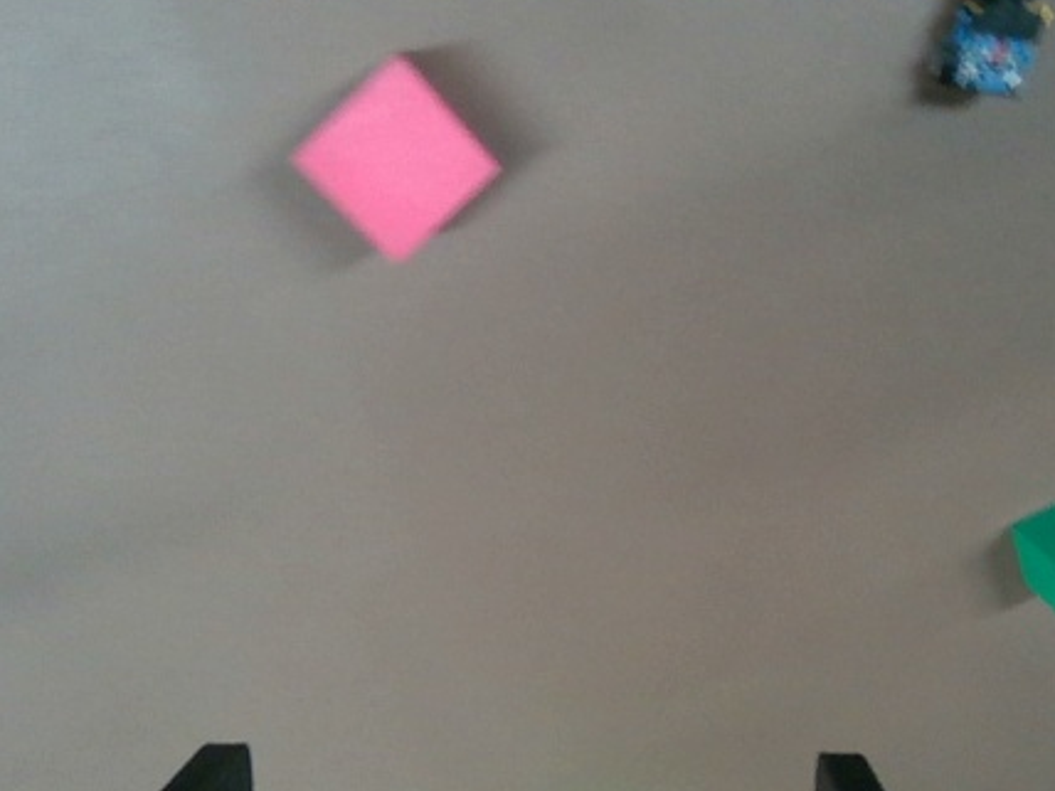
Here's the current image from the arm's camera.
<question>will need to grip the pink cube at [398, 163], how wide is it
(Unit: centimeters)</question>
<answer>About 6.1 cm.</answer>
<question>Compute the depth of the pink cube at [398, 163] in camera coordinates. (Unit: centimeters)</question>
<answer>About 39.2 cm.</answer>
